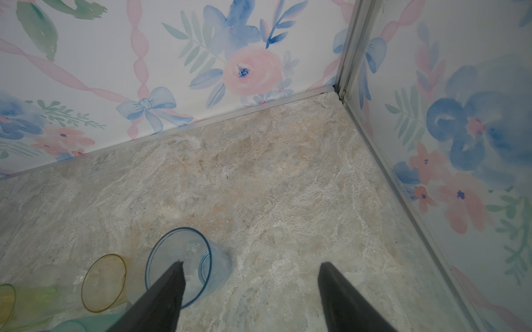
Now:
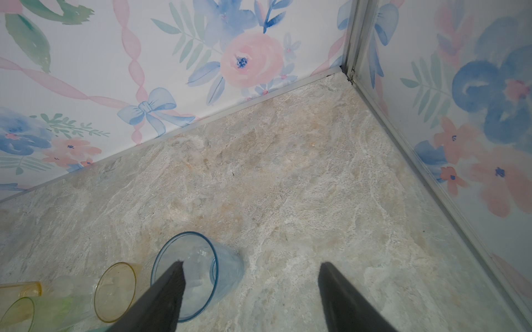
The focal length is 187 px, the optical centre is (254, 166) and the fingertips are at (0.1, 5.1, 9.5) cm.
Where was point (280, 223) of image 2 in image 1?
[268, 227]
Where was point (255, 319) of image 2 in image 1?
[239, 316]
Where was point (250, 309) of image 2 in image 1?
[235, 306]
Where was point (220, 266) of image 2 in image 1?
[213, 264]
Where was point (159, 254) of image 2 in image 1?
[154, 248]
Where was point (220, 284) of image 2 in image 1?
[210, 281]
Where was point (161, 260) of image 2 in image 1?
[156, 252]
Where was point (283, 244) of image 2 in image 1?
[270, 246]
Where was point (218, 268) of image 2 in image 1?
[211, 265]
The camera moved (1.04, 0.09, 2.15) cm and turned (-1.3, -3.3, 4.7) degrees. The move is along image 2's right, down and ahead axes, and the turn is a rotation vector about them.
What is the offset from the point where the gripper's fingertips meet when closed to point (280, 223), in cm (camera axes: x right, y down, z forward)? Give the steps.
In image 1: (268, 227)
Lens distortion: small
With the camera's turn undone = (268, 227) rotated by (1.3, 3.3, -4.7) degrees = (284, 221)
Disparity in x = 284 − 280 = 4 px, too small to triangulate
Depth by eye ≈ 34.4 cm
Right of the camera ≈ 4.7 cm
Down from the camera ≈ 9.9 cm
Offset = (right, down, depth) − fingertips = (4.7, 9.9, 34.4) − (0.1, 5.1, 9.5) = (4.6, 4.8, 24.9) cm
Between the fingers? no
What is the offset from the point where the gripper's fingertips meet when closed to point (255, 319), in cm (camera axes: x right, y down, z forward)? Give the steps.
In image 1: (239, 316)
Lens distortion: small
With the camera's turn undone = (239, 316) rotated by (1.3, 3.3, -4.7) degrees = (262, 309)
Disparity in y = 309 − 319 = -10 px
Pixels from centre = 309 − 166 = 143 px
Depth = (focal length × move down − pixels from centre × move ahead) ÷ disparity = (187 × 0.09 − 143 × 2.15) ÷ (-10) = (16.83 − 307.45) ÷ (-10) = -290.62 ÷ (-10) = 29.1 cm
Right of the camera ≈ 0.2 cm
Down from the camera ≈ 22.4 cm
Offset = (right, down, depth) − fingertips = (0.2, 22.4, 29.1) − (0.1, 5.1, 9.5) = (0.1, 17.3, 19.6) cm
Between the fingers? no
